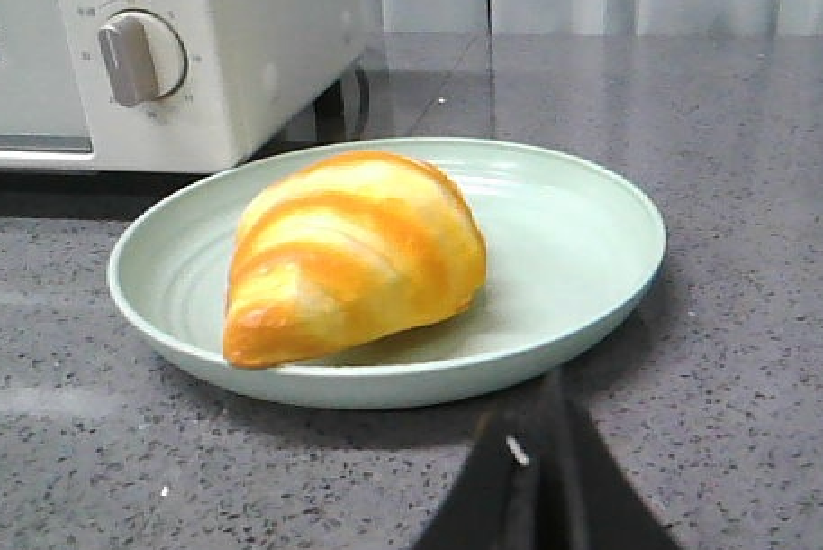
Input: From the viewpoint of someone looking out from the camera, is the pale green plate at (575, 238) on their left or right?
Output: Right
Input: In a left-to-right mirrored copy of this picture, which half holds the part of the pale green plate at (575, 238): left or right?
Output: Left
